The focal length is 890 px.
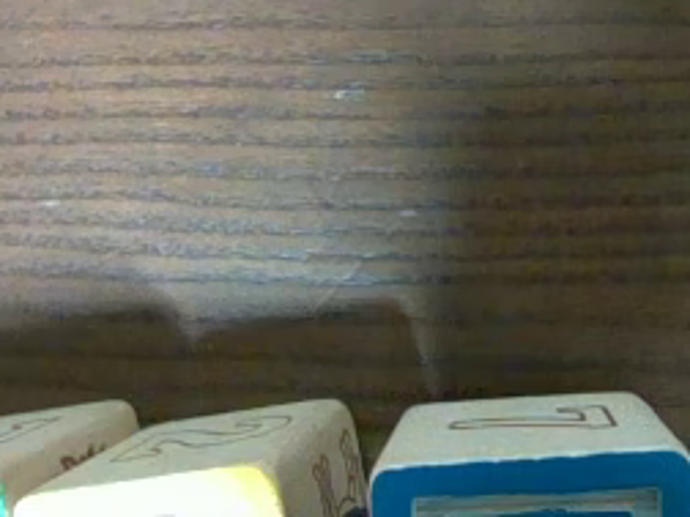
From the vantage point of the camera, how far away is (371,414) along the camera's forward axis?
12.2 centimetres

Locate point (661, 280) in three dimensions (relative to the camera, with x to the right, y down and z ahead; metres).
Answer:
(0.041, 0.003, 0.110)

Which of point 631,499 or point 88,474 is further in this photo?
point 88,474

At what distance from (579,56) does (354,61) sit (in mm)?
29

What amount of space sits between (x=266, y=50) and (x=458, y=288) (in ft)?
0.13

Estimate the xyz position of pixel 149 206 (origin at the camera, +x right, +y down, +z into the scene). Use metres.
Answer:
(-0.026, -0.007, 0.128)

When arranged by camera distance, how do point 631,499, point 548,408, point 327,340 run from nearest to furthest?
point 631,499
point 548,408
point 327,340

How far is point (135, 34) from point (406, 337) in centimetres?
5.5

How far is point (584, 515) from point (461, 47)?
6.3 cm

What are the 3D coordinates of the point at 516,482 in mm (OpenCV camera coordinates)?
(16, 21, 80)

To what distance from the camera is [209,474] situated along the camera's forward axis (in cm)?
9.6

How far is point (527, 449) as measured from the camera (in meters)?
0.08

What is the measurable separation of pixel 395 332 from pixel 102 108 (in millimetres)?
50

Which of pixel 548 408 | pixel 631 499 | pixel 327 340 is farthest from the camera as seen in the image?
pixel 327 340

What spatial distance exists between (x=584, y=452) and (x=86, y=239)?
0.260ft

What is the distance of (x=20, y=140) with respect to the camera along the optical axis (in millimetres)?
132

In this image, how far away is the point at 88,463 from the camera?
111mm

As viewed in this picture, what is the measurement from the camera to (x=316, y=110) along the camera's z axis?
0.12 metres

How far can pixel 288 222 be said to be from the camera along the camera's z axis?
123 mm

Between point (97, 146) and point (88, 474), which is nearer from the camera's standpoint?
point (88, 474)

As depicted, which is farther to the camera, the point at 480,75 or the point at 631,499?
the point at 480,75

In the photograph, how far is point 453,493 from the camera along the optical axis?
81 mm

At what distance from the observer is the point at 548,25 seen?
112 millimetres
